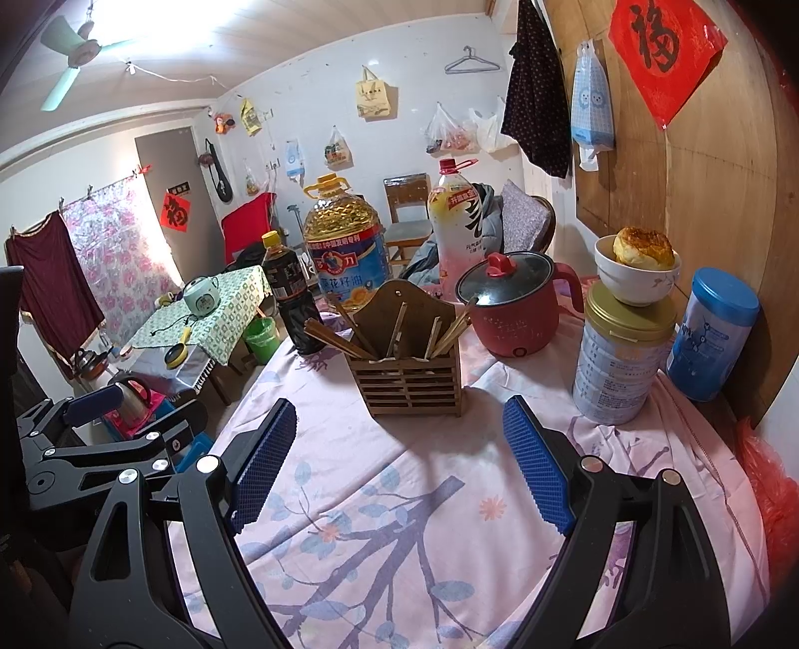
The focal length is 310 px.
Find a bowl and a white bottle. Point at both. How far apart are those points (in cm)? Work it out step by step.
Bowl: at (636, 287), depth ≈ 25.6 cm
White bottle: at (453, 203), depth ≈ 52.6 cm
Difference across the image ≈ 23.5 cm
Depth difference = 52.6 − 25.6 = 27.0 cm
Total distance = √(difference across the image² + depth difference²) = √(23.5² + 27.0²) = 35.8 cm
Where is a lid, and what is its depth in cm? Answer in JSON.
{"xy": [500, 278], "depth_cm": 46.4}
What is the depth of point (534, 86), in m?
0.834
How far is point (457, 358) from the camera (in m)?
0.394
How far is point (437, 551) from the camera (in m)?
0.272
